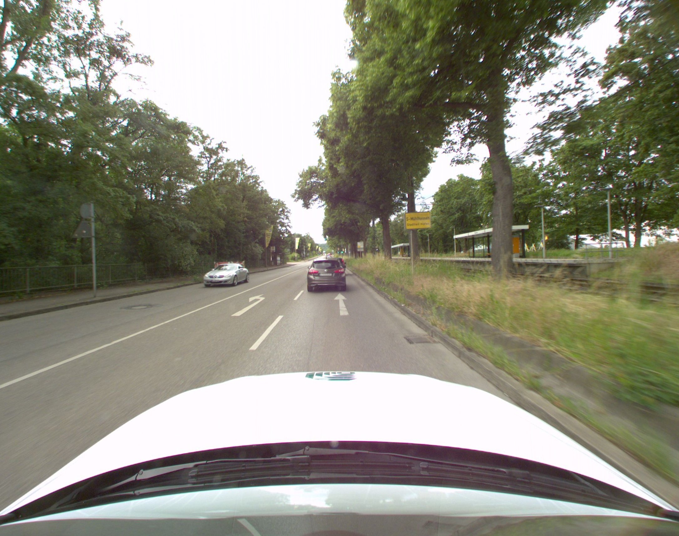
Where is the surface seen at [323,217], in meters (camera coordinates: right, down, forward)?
(-2.52, -7.77, 46.71)

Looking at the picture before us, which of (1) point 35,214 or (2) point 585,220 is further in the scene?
(2) point 585,220

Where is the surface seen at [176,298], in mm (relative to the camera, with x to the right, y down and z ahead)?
(-6725, 1214, 12256)

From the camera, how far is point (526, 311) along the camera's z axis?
4.14 m

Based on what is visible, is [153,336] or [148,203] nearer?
[153,336]

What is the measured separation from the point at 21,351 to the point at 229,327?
3.49m

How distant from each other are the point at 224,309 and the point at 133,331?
2.98 meters

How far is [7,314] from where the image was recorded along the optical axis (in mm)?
7977

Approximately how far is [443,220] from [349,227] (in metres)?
19.4

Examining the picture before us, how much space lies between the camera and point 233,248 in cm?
3551

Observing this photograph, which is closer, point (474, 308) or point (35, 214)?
point (474, 308)

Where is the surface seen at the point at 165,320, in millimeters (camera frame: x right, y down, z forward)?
(-4499, 1331, 7698)

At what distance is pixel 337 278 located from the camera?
13.1m

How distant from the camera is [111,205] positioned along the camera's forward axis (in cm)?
1355

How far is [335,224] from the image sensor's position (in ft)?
137

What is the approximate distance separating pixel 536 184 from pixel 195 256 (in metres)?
33.2

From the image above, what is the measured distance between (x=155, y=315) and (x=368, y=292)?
794 centimetres

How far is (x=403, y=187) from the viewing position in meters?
14.2

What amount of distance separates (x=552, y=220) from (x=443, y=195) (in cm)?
1571

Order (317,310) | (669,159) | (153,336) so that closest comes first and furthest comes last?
(153,336) < (317,310) < (669,159)

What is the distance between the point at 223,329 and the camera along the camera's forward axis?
658cm

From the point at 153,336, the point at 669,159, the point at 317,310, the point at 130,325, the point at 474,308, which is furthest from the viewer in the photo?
the point at 669,159

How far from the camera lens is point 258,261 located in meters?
45.9
